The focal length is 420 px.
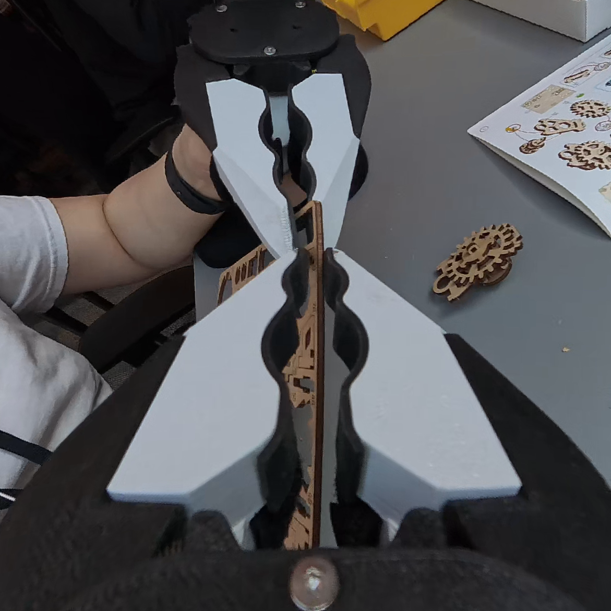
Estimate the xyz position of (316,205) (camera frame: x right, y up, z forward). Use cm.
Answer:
(0.5, 3.6, 14.9)

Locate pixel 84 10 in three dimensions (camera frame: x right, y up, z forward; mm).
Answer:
(-447, 603, 854)

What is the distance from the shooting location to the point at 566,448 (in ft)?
0.23

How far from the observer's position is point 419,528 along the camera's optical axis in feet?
0.19

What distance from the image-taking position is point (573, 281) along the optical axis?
0.762 ft

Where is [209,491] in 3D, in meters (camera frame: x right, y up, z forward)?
(-0.014, -0.028, 0.066)

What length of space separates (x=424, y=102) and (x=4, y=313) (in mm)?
415

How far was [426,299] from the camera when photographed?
0.900 feet

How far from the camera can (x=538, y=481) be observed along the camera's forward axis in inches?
2.56

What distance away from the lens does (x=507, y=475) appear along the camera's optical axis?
0.07m

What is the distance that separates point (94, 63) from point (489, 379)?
3.961 ft

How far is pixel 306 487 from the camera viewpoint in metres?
0.14

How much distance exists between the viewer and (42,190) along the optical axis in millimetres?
2574

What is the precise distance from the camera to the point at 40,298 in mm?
418

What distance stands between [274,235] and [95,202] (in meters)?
0.36
